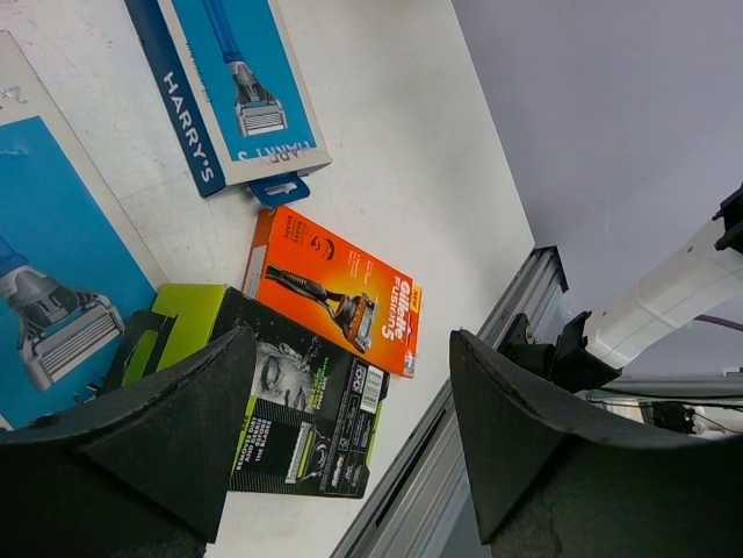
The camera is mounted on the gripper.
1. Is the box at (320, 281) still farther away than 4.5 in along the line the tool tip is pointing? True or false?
True.
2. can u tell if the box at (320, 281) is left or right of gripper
left
